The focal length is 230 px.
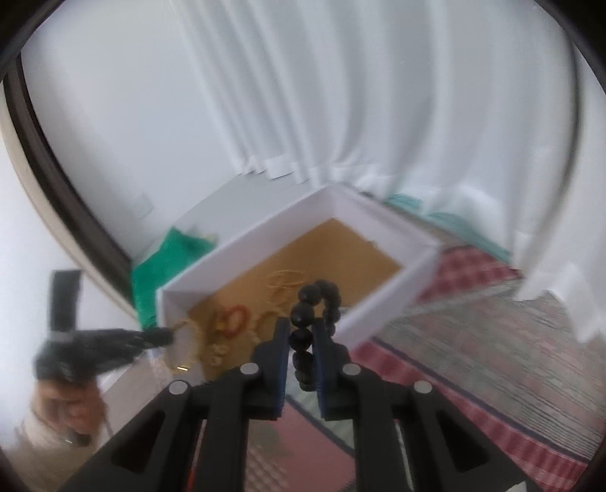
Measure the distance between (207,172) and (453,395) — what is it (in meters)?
1.100

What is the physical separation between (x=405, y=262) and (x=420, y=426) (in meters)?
0.397

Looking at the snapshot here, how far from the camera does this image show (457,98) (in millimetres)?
245

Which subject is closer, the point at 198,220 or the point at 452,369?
the point at 452,369

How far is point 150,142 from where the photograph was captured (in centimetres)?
69.6

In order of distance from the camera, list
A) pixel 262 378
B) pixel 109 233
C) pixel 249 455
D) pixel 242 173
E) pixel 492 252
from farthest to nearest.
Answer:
pixel 242 173 → pixel 109 233 → pixel 492 252 → pixel 249 455 → pixel 262 378

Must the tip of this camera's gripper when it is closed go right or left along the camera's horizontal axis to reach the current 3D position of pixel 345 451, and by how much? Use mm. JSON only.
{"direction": "right", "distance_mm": 64}

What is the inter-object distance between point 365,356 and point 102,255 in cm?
91.6

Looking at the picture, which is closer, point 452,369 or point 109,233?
point 452,369

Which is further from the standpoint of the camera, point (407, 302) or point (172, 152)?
point (172, 152)

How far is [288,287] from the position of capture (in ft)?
1.540

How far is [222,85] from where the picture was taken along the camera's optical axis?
0.637m

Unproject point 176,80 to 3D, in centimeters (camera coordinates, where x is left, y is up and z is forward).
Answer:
(49.0, 72.1, 62.1)

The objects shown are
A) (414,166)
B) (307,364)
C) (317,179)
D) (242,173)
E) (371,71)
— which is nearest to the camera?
(307,364)

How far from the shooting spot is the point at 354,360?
1.098 feet

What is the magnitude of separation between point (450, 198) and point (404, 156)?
141 mm

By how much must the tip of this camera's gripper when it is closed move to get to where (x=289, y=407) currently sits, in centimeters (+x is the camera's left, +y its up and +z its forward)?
(1.5, -19.1, 17.9)

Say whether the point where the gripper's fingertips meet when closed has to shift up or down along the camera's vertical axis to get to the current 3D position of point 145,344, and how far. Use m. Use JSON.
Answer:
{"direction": "down", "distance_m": 0.055}

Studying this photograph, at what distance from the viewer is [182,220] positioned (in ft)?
2.921

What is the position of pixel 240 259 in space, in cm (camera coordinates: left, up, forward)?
(13.0, 0.3, 50.9)

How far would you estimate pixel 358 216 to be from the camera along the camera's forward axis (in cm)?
47.5

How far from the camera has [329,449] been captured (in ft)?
0.812

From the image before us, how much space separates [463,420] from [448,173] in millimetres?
476

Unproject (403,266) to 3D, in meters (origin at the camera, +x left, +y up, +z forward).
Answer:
(-0.201, -0.010, 0.417)

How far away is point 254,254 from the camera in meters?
0.522

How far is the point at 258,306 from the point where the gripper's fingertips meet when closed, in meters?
0.342

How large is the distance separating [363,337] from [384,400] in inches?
11.65
